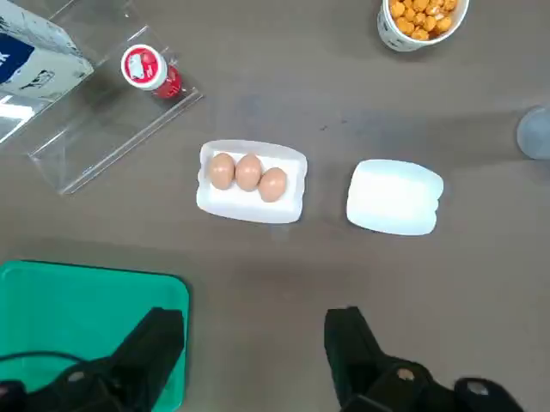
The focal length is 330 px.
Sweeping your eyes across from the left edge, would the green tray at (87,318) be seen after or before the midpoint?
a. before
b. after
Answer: a.
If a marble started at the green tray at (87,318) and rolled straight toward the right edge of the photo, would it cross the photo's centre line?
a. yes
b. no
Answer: a.
